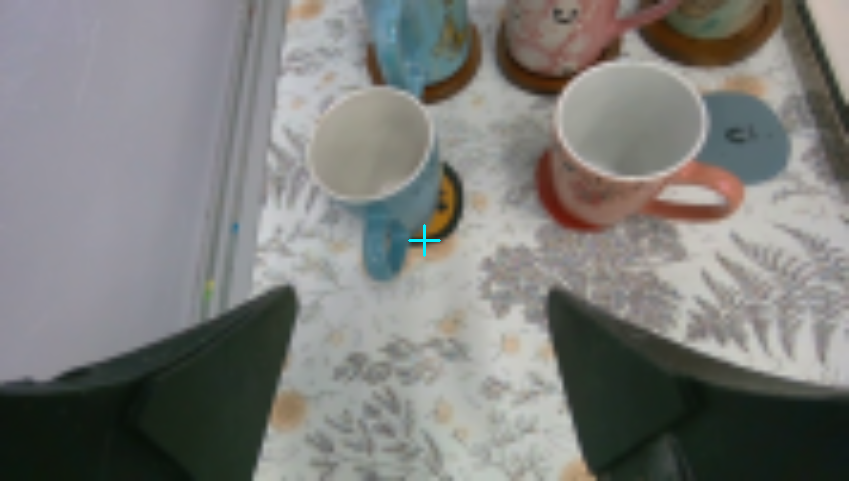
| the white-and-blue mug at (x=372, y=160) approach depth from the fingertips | 0.187 metres |
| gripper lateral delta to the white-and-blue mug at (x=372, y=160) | left: 0.040 metres |
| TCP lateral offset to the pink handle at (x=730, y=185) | right: 0.173 metres |
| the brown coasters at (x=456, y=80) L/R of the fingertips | right |
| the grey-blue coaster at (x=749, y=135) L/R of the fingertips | right |
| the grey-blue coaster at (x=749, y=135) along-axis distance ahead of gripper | 0.198 metres |
